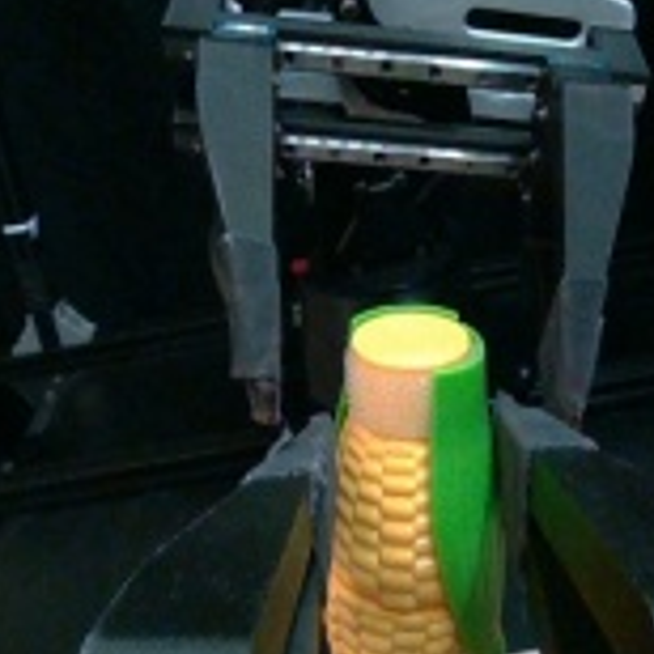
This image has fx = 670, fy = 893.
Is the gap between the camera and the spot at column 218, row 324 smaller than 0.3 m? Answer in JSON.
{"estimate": false}
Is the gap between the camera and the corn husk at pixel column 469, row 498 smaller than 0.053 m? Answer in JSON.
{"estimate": false}
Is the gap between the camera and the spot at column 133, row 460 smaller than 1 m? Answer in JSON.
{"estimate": true}
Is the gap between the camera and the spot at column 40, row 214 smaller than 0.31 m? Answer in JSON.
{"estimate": false}
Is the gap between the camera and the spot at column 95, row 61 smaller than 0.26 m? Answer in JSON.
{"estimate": false}
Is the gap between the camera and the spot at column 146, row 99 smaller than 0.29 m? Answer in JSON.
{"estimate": false}
